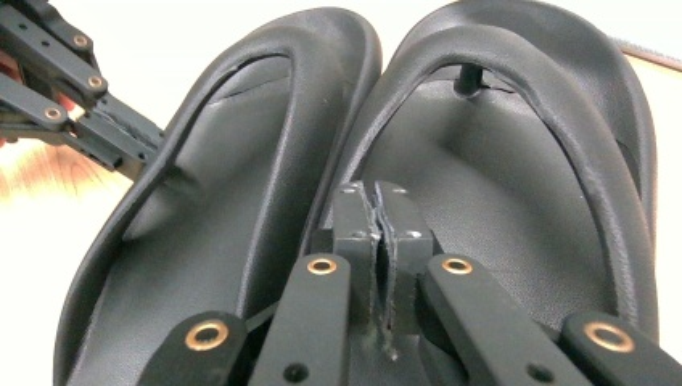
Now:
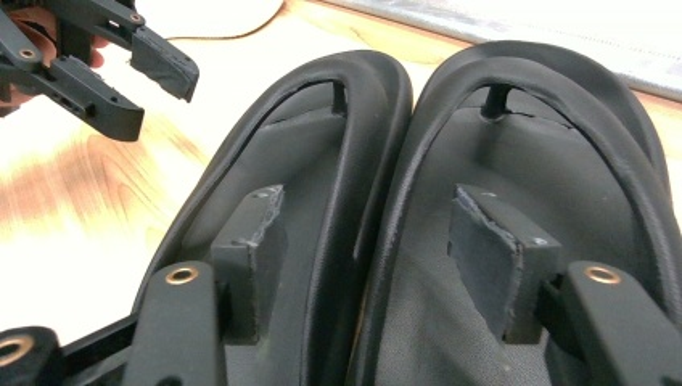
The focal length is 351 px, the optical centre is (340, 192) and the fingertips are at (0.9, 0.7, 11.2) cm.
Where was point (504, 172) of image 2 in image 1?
[472, 161]
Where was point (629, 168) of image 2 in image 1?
[601, 183]
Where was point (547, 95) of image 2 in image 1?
[517, 81]
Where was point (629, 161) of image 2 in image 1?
[602, 174]
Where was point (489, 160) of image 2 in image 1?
[458, 144]
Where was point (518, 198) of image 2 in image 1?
[484, 192]
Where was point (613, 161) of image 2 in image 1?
[583, 173]
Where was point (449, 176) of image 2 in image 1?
[411, 163]
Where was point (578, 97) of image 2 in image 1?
[553, 84]
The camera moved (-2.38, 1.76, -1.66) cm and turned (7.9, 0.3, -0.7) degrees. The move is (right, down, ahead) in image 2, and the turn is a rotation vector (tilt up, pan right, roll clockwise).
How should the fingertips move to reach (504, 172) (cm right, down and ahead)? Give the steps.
Match in image 1: (472, 161)
Lens distortion: small
Without the rotation = (472, 161) rotated by (-7.9, -0.3, 0.7) degrees = (470, 211)
Shift in y = 211 - 172 = 39 px
Pixels from centre = 211 - 192 = 19 px
Depth = (focal length · move down - pixels from centre · move ahead) / shift = (351 · 1.76 - 19 · (-1.66)) / 39 = (617.76 - (-31.54)) / 39 = 649.3 / 39 = 16.6 cm
Right of the camera = (x - centre x) · depth / focal length = (504 - 340) · 16.6 / 351 = 7.8 cm
Down from the camera = (y - centre y) · depth / focal length = (172 - 192) · 16.6 / 351 = -0.9 cm
Offset = (right, down, depth) - fingertips = (7.8, -0.9, 16.6) - (0.9, 0.7, 11.2) = (6.9, -1.6, 5.4) cm
Between the fingers? no
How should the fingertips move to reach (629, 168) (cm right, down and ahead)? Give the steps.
Match in image 1: (601, 183)
Lens distortion: small
Without the rotation = (601, 183) rotated by (-7.9, -0.3, 0.7) degrees = (600, 235)
Shift in y = 235 - 168 = 67 px
Pixels from centre = 235 - 192 = 43 px
Depth = (focal length · move down - pixels from centre · move ahead) / shift = (351 · 1.76 - 43 · (-1.66)) / 67 = (617.76 - (-71.38)) / 67 = 689.14 / 67 = 10.3 cm
Right of the camera = (x - centre x) · depth / focal length = (629 - 340) · 10.3 / 351 = 8.5 cm
Down from the camera = (y - centre y) · depth / focal length = (168 - 192) · 10.3 / 351 = -0.7 cm
Offset = (right, down, depth) - fingertips = (8.5, -0.7, 10.3) - (0.9, 0.7, 11.2) = (7.6, -1.4, -0.9) cm
Between the fingers? no
